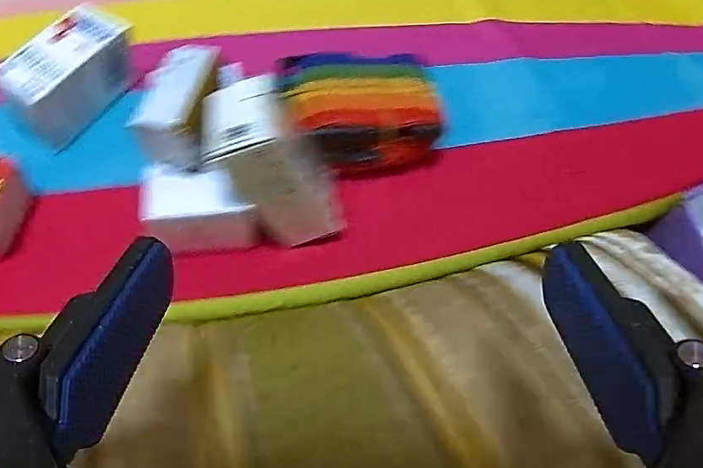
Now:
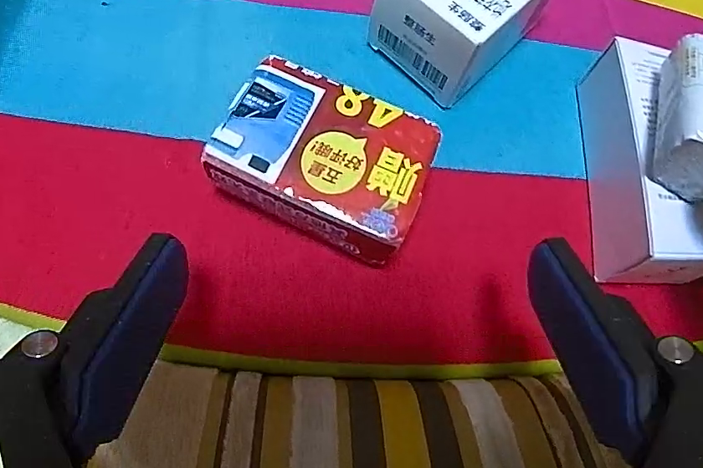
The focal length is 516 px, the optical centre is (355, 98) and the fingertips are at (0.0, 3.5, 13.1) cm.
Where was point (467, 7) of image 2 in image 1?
[36, 80]
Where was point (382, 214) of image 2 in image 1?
out of view
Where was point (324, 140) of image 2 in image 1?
out of view
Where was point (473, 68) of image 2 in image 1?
[53, 119]
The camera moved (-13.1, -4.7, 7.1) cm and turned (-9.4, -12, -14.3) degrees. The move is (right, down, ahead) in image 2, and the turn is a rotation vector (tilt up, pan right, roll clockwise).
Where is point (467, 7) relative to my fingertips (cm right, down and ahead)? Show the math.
Match in image 1: (36, 80)
Lens distortion: too large to triangulate
Depth by eye ≈ 16.0 cm
Right of the camera = (x − centre x) × depth ÷ focal length = (467 − 355) × 16.0 ÷ 516 = 3.5 cm
Down from the camera = (y − centre y) × depth ÷ focal length = (7 − 98) × 16.0 ÷ 516 = -2.8 cm
Offset = (right, down, depth) − fingertips = (3.5, -2.8, 16.0) − (0.0, 3.5, 13.1) = (3.5, -6.3, 2.9) cm
Would closing now pinch that exact spot? no
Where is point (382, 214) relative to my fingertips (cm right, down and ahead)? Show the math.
Match in image 1: out of view, so can't triangulate
Depth by eye ≈ 13.0 cm
Right of the camera = (x − centre x) × depth ÷ focal length = (382 − 355) × 13.0 ÷ 516 = 0.7 cm
Down from the camera = (y − centre y) × depth ÷ focal length = (214 − 98) × 13.0 ÷ 516 = 2.9 cm
Offset = (right, down, depth) − fingertips = (0.7, 2.9, 13.0) − (0.0, 3.5, 13.1) = (0.7, -0.6, -0.1) cm
Would closing now pinch that exact spot? yes
